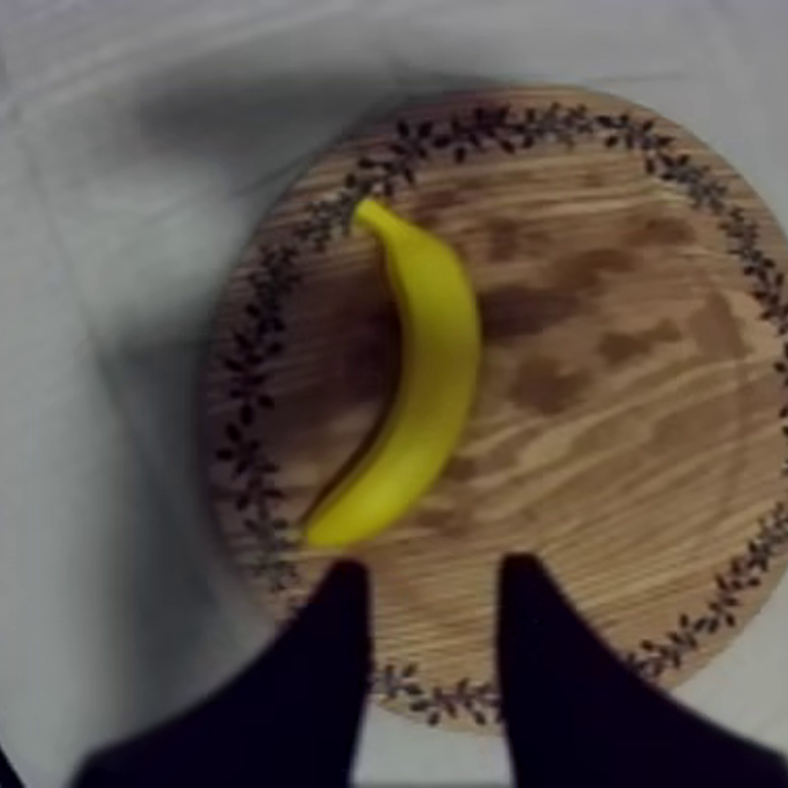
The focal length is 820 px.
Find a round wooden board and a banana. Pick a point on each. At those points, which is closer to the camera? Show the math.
Round wooden board: pixel (636, 466), depth ≈ 38.2 cm
Banana: pixel (395, 472), depth ≈ 32.7 cm
Depths: 32.7 < 38.2
Closer to the camera: banana
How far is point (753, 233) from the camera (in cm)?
38.0
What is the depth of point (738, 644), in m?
0.406
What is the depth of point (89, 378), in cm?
33.0
